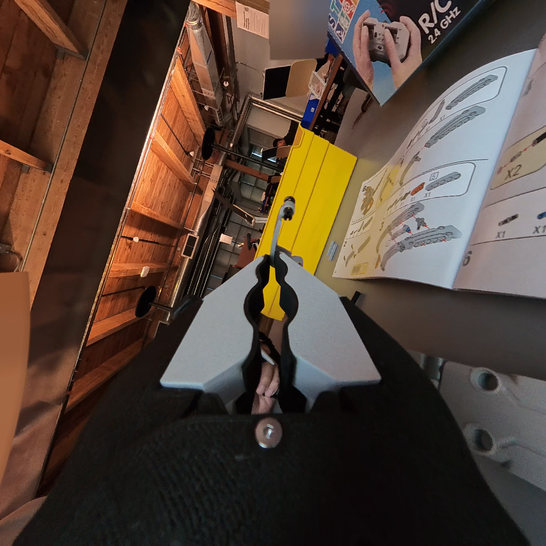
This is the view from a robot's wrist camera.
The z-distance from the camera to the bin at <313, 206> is 357 mm.
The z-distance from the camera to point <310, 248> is 369 mm.
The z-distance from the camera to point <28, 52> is 2166 mm.
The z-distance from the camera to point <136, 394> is 61 mm.
